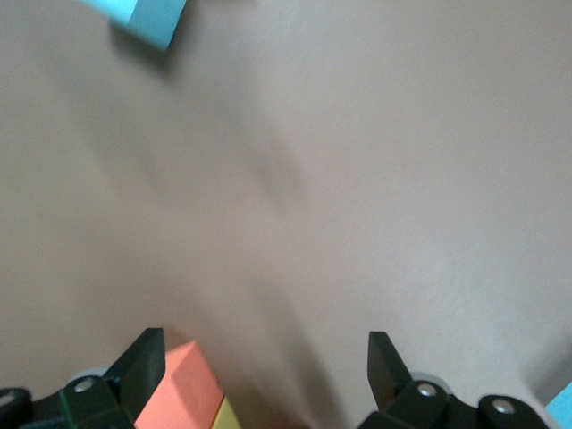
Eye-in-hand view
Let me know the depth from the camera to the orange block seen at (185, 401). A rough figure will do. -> 0.28 metres
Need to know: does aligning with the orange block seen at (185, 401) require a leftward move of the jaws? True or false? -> true
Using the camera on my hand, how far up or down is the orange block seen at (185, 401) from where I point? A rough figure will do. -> 0.10 metres down
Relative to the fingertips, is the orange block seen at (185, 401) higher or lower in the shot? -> lower
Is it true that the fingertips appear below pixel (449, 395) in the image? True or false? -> false
